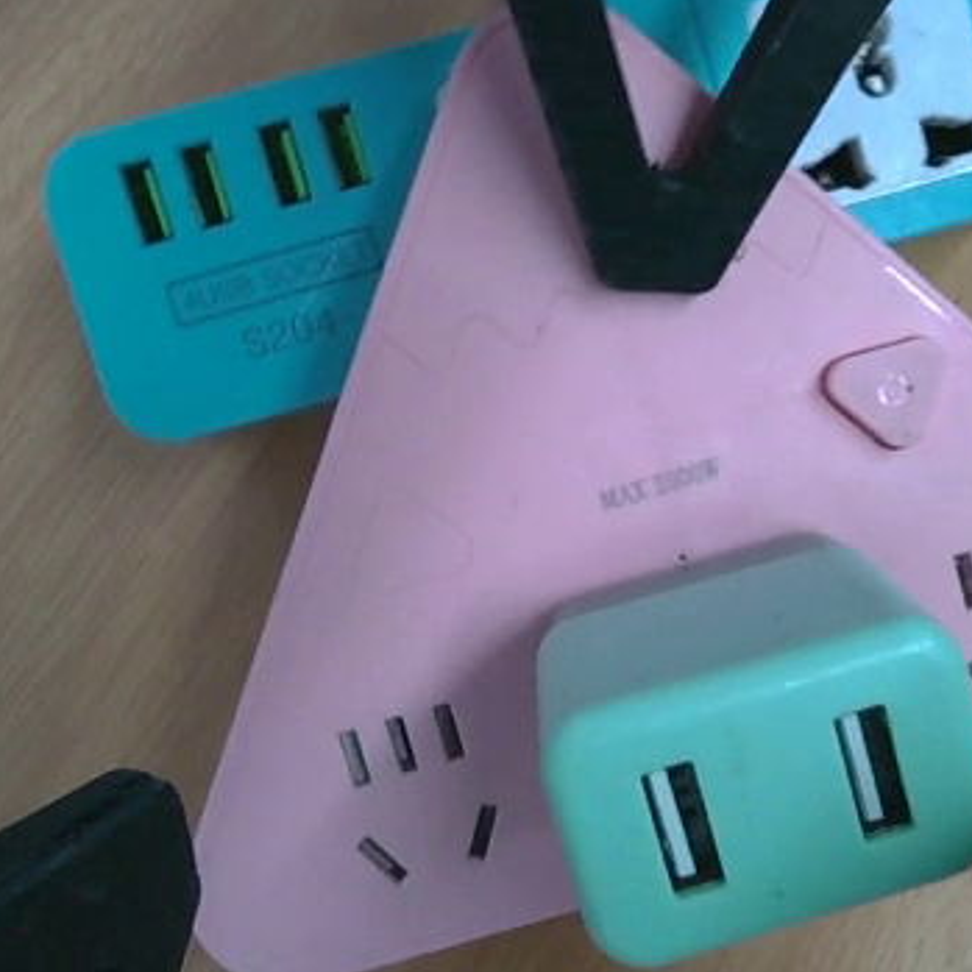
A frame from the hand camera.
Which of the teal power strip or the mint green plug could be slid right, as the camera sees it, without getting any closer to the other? The mint green plug.
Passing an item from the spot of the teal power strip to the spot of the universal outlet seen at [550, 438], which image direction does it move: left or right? Right.
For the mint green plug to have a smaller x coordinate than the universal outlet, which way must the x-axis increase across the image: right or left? Left.
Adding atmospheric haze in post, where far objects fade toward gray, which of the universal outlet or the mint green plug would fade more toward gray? The universal outlet.
